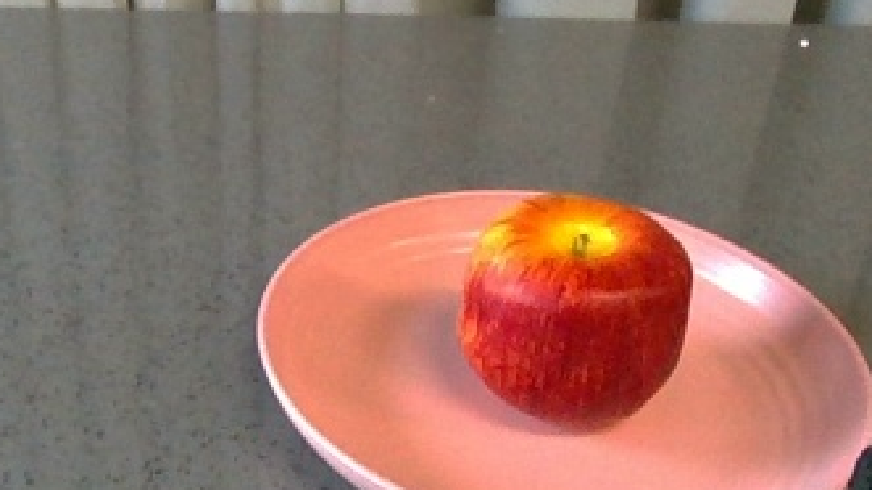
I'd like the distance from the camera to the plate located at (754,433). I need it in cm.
33.5 cm
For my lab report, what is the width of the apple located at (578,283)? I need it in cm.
6.7 cm
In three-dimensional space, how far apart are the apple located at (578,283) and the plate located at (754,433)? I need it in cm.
8.7 cm
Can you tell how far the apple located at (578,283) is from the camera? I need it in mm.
304 mm
